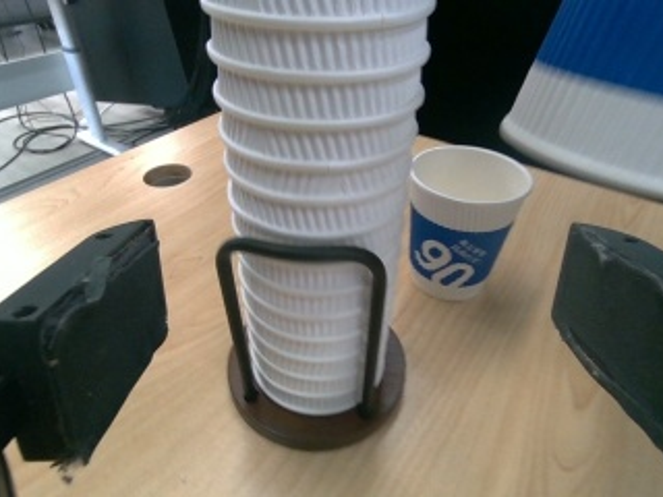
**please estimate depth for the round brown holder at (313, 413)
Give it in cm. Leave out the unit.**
24.2

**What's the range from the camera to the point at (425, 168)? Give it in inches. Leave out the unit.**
12.5

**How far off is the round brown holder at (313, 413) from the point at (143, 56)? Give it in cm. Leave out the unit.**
194.4

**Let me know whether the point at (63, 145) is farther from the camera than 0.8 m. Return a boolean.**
true

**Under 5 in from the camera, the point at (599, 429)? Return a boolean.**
false

